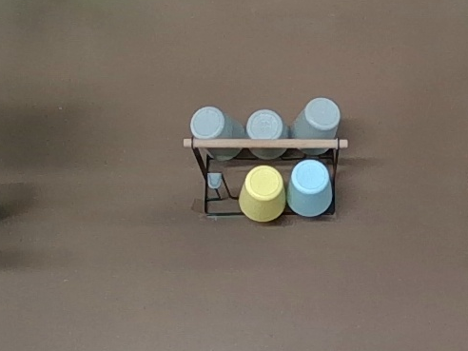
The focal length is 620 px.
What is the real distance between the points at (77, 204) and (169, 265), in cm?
20.5
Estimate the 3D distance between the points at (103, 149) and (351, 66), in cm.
49.7
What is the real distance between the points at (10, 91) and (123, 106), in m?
0.219
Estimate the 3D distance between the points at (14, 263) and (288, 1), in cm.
71.0
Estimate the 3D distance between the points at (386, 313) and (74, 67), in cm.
75.0
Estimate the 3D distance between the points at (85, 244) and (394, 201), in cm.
55.2
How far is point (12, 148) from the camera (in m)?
1.148
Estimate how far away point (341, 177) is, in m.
1.130
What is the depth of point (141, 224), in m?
1.102
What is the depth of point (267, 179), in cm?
94.9
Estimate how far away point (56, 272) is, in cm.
107.3
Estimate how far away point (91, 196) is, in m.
1.117
